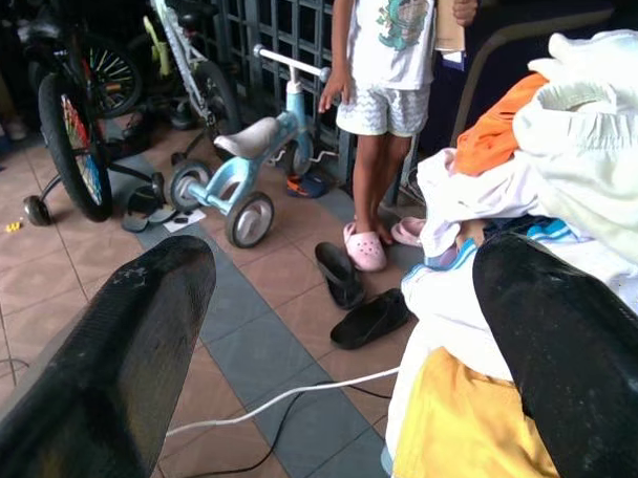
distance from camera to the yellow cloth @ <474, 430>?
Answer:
261 millimetres.
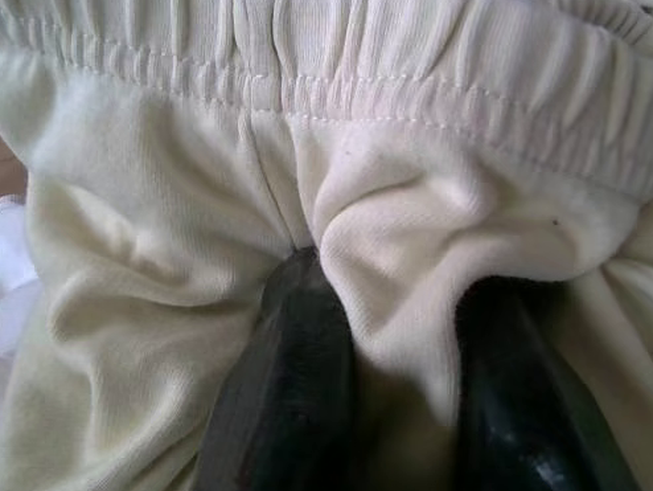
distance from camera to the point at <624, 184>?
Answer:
72 millimetres.
